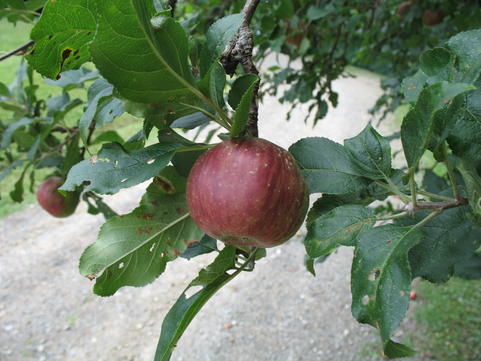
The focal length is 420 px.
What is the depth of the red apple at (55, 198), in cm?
69.0
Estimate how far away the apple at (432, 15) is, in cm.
103.7
